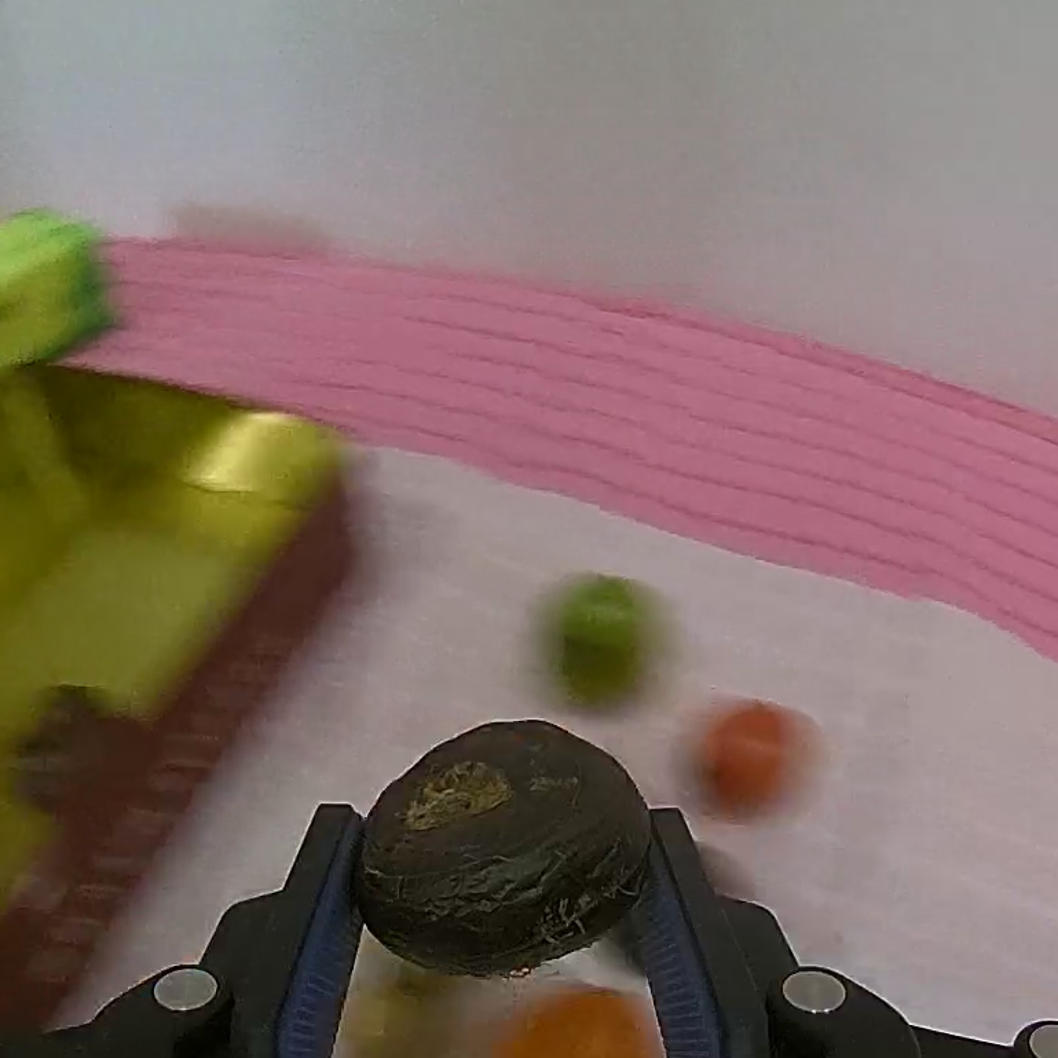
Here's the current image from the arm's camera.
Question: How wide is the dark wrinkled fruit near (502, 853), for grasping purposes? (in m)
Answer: 0.040

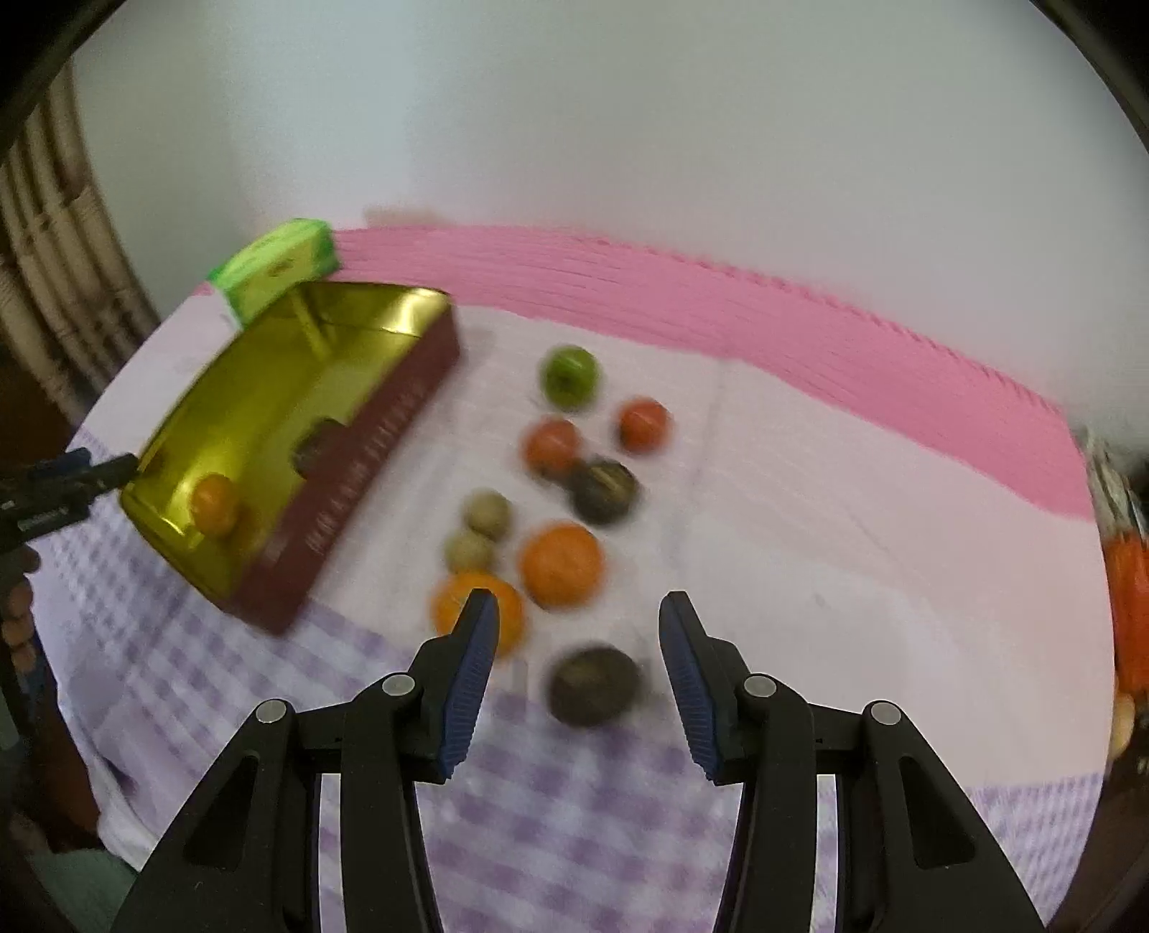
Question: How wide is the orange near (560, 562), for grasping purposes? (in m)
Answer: 0.037

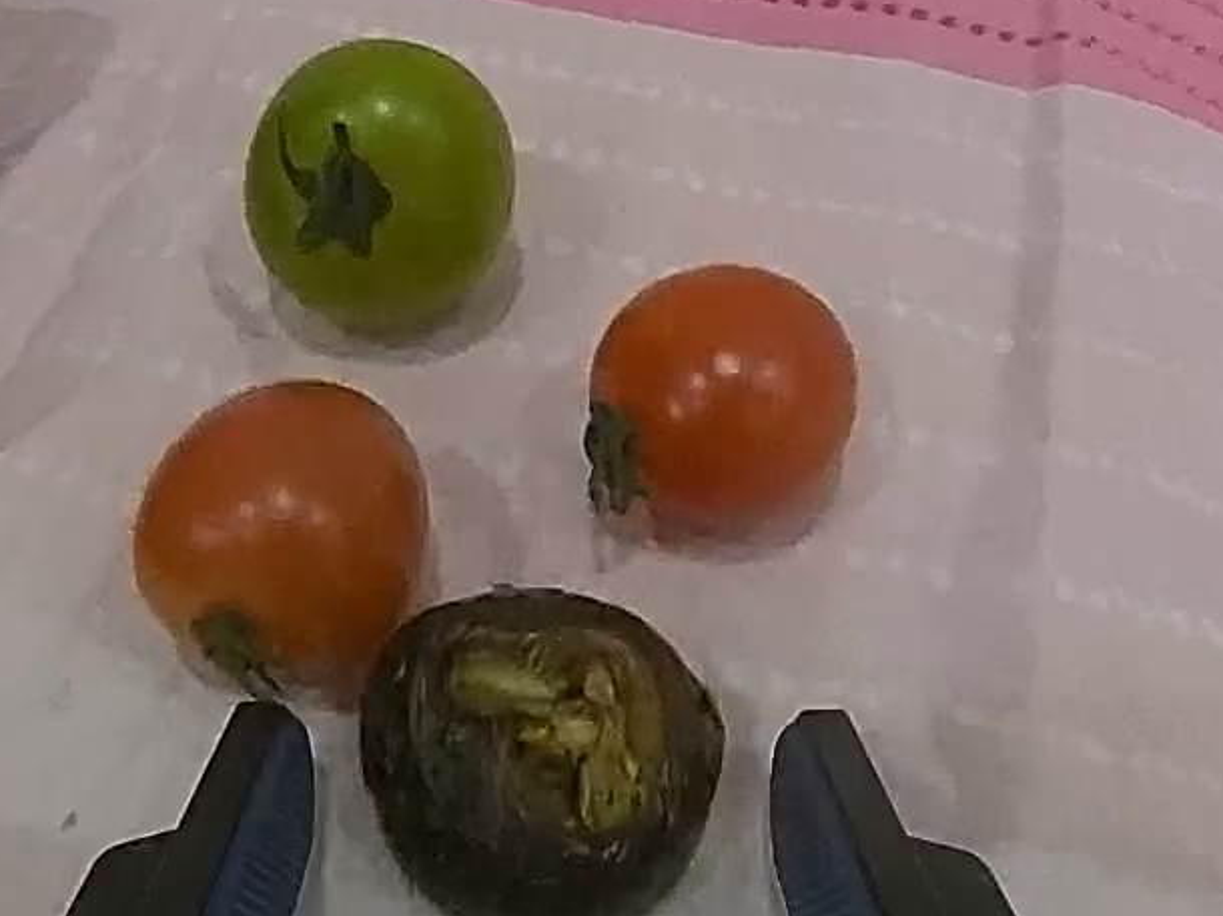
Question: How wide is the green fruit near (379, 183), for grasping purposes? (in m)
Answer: 0.035

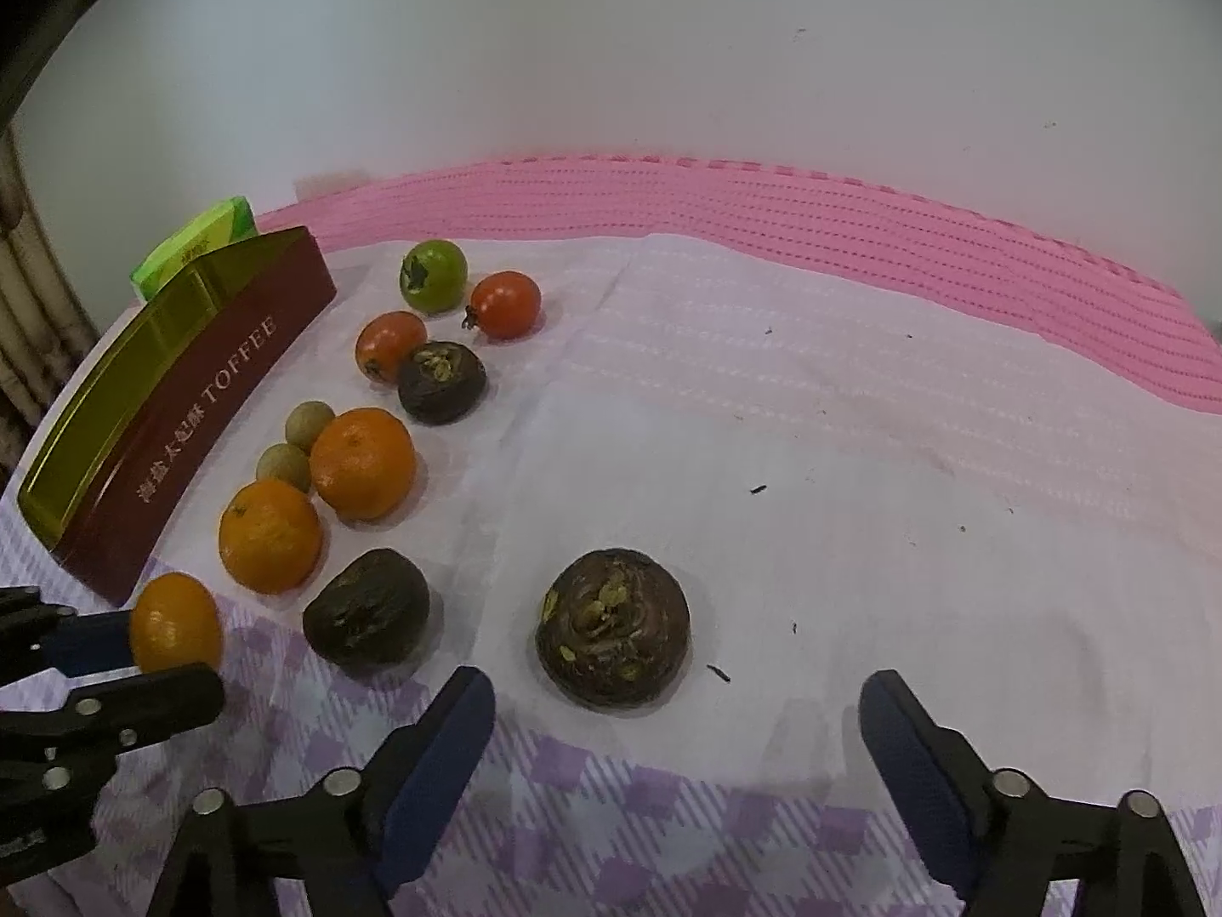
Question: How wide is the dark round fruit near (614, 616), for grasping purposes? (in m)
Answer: 0.039

